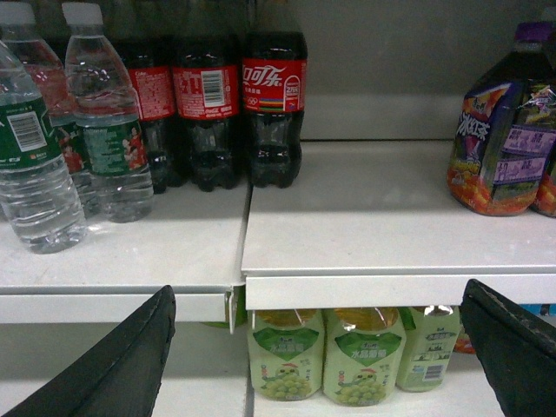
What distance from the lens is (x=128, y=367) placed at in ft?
0.242

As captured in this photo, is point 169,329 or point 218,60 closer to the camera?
point 169,329

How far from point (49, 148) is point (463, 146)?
444 mm

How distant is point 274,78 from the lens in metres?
0.401

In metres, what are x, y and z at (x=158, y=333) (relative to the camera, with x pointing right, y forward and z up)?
(-0.032, 0.088, -0.030)

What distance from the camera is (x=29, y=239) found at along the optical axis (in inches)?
13.48

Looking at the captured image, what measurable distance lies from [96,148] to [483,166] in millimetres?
424

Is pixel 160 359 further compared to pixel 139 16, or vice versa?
pixel 139 16

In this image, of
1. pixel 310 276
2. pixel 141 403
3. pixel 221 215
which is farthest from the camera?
pixel 221 215

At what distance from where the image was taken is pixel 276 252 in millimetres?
344

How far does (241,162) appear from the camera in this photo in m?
0.488

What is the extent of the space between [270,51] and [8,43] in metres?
0.252

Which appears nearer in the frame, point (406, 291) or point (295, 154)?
point (406, 291)

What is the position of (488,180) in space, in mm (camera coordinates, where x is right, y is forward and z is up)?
(235, 396, 42)

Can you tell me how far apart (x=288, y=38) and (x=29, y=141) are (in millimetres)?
283

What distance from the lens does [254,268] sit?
31.9 cm

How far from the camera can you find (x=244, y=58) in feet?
1.336

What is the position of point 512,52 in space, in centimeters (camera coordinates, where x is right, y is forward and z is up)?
(24.7, 37.2, 17.8)

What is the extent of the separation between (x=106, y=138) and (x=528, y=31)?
0.452m

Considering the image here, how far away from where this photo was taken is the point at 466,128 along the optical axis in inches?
15.98

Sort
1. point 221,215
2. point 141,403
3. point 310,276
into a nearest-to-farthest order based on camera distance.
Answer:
point 141,403, point 310,276, point 221,215

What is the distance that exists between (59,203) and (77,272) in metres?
0.074

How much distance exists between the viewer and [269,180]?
461mm
